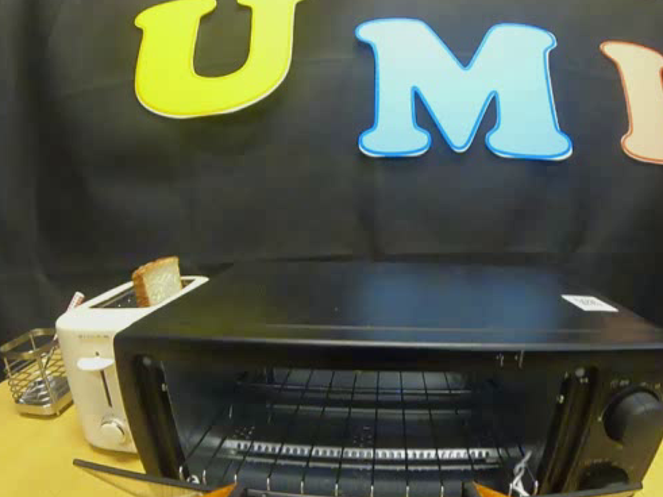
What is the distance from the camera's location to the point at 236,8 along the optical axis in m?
0.637

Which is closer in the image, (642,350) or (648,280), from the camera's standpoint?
(642,350)

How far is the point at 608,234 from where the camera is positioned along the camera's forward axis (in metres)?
0.624

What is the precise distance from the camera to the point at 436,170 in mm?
638

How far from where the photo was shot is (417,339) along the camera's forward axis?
0.197m

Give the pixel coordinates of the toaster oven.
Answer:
[400, 388]

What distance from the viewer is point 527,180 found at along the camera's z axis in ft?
2.064

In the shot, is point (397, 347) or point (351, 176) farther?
point (351, 176)

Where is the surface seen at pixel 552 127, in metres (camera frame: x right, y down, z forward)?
(0.350, -0.241, 0.619)

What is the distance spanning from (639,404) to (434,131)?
55.1 centimetres

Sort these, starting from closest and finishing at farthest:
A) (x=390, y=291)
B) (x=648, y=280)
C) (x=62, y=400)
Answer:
(x=390, y=291) < (x=62, y=400) < (x=648, y=280)

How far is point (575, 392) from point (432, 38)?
2.154 ft

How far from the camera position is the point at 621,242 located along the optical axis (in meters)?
0.622

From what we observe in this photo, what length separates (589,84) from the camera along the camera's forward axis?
1.997ft

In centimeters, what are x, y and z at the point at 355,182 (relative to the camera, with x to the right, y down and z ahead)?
(3.5, -11.3, 64.6)

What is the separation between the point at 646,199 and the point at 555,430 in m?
0.638

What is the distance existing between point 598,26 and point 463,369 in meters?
0.827

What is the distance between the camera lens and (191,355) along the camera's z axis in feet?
0.664
